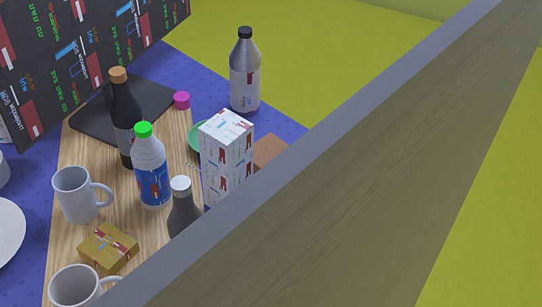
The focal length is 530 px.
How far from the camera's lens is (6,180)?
1049 mm

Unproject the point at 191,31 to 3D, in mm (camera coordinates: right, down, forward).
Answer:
(-436, -668, 2869)

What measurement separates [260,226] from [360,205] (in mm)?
173

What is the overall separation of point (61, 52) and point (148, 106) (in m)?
0.281

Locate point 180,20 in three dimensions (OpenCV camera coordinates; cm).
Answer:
(-22.2, -32.4, 128.3)

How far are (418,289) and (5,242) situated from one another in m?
0.853

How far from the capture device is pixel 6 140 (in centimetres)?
111.5

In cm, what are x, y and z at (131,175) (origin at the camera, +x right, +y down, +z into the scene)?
(-28.7, 4.6, 107.6)

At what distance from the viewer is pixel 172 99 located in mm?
1231

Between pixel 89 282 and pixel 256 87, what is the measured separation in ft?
1.775

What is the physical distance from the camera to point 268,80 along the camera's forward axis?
258.6 cm

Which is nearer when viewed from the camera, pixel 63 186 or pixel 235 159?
pixel 235 159

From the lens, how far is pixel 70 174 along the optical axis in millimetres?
974

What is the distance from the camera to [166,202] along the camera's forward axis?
101.5cm

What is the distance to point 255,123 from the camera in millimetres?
1198

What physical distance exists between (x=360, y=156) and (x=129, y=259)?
0.646 metres

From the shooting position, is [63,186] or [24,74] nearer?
[24,74]

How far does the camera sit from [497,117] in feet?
2.630

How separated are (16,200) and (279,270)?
2.643ft

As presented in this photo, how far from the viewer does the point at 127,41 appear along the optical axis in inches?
44.34
